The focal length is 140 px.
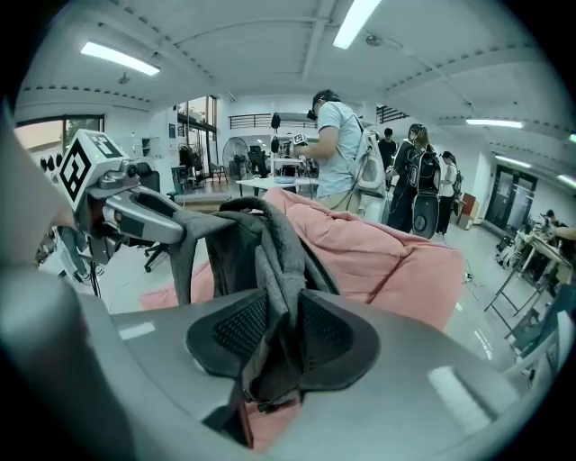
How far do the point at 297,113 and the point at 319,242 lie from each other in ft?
8.29

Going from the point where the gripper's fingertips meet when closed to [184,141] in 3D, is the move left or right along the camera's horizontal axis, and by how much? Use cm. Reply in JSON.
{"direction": "left", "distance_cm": 384.1}

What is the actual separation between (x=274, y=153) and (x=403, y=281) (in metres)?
2.43

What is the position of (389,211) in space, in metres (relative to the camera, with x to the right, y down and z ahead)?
(1.235, -0.164, 1.378)

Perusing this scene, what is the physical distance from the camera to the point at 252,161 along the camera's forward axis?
3.30 meters

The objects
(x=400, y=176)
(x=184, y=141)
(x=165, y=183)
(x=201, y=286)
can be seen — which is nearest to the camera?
(x=201, y=286)

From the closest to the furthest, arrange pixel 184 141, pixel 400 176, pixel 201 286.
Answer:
pixel 201 286 < pixel 400 176 < pixel 184 141

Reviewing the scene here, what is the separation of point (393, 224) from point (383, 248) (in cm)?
134.0

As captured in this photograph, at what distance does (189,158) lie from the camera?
12.237 feet

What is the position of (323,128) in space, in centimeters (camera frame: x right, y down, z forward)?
(19.8, -50.4, 60.5)

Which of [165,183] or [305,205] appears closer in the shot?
[305,205]

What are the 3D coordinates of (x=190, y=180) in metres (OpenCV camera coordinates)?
(-3.402, -1.585, 4.123)

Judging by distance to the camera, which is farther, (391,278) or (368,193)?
(368,193)

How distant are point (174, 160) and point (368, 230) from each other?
5.27m

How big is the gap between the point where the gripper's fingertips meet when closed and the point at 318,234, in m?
0.29

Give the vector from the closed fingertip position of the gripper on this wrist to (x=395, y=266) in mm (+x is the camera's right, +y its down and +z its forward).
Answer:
(254, 42, 141)

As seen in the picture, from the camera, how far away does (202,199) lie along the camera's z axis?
2895mm

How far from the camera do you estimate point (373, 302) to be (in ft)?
0.82

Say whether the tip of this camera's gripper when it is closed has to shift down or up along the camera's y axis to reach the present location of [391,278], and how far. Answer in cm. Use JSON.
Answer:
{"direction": "down", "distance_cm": 6.6}

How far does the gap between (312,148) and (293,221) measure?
1.599 ft

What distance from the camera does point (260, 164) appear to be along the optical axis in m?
3.33

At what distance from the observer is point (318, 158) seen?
0.71 m

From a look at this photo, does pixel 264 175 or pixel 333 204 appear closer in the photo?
pixel 333 204

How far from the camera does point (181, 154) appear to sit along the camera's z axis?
11.763ft

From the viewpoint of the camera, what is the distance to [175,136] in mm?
3121

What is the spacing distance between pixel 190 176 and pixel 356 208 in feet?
17.86

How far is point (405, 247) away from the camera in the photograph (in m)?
0.24
